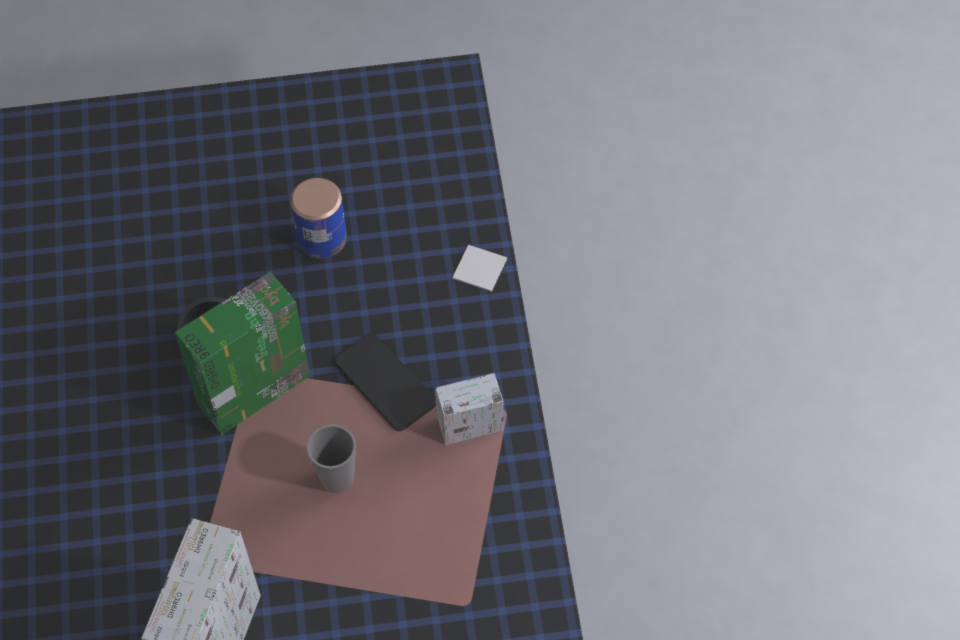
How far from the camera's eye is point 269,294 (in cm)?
232.6

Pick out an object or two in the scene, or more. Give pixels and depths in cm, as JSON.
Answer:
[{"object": "tile", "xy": [479, 268], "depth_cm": 258.4}, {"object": "box", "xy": [244, 352], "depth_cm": 232.9}]

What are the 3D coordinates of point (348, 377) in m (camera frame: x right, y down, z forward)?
(-0.188, 0.082, 2.488)

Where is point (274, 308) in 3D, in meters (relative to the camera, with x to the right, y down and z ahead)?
(-0.273, -0.015, 2.315)

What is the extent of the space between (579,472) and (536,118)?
0.791 meters

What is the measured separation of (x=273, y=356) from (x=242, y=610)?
13.89 inches

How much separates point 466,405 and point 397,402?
13.5cm

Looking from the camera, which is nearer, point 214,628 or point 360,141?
point 214,628

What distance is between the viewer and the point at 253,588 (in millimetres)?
2280

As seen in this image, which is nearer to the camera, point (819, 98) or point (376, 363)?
point (376, 363)

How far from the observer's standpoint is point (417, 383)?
8.137 feet

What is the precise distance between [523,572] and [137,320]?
0.686 meters

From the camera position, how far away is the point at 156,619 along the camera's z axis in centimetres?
208.9

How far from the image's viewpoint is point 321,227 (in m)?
2.527

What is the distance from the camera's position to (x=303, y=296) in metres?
2.567

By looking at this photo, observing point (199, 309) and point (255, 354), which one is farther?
point (199, 309)

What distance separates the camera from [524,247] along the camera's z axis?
3.349 m

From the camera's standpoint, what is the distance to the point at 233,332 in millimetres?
2297
